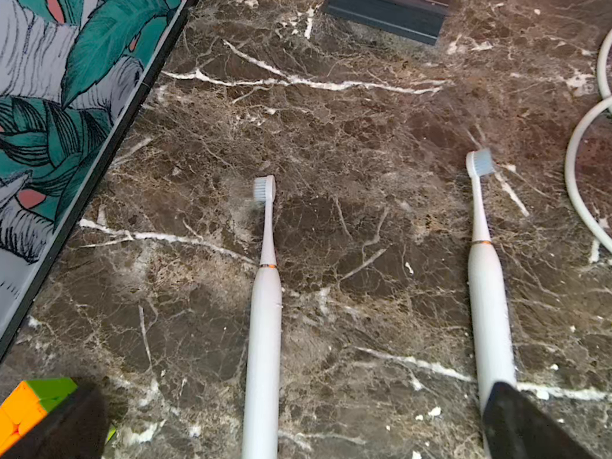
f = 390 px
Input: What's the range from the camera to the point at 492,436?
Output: 10.1 cm.
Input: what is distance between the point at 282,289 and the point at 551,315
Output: 20.6 cm.
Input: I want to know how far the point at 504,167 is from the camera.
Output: 34.4 cm.
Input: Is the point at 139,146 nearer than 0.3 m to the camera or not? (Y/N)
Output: N.
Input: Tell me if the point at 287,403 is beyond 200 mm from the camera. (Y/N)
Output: Y.
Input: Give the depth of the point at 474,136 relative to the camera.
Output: 35.3 cm.
